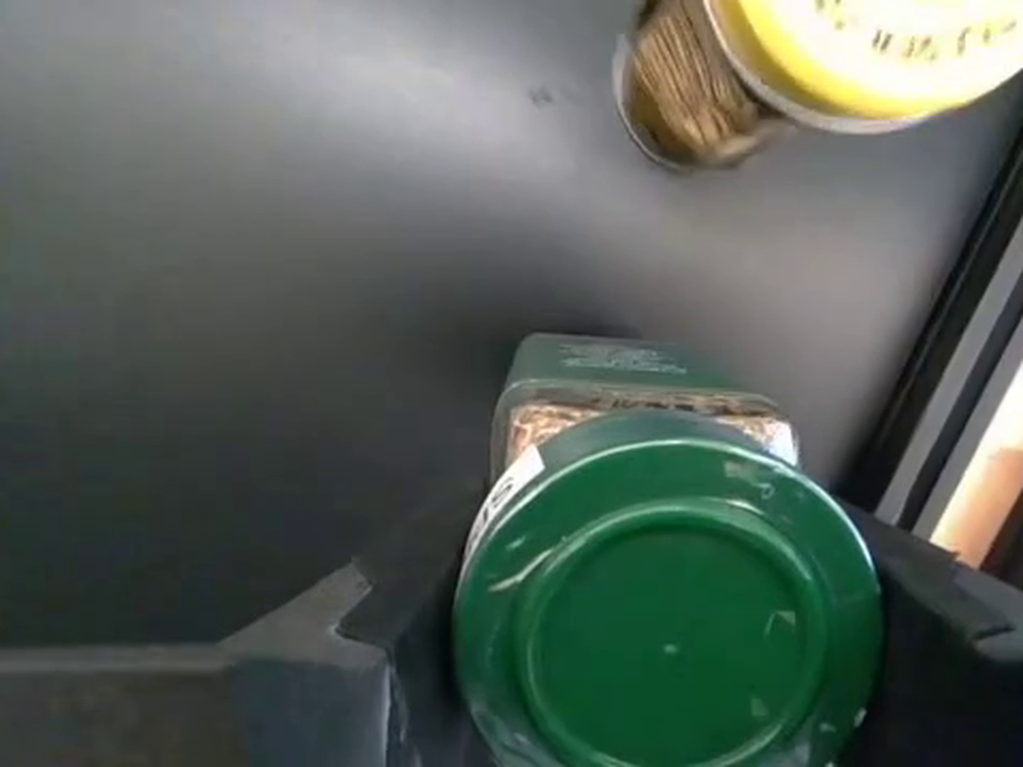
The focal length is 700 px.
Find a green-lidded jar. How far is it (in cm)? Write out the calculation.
Position in the image: (668, 621)
Endpoints: (459, 588), (877, 588)
Span in the image = 877 - 459 = 418 px
Actual span ≈ 4.4 cm
Distance = focal length × actual span / span in the image = 700 × 4.4 / 418 = 7.4 cm
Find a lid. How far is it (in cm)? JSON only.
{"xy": [885, 60], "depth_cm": 8.8}
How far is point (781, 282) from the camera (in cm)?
20.4
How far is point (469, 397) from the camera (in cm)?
20.8
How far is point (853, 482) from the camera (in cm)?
21.7
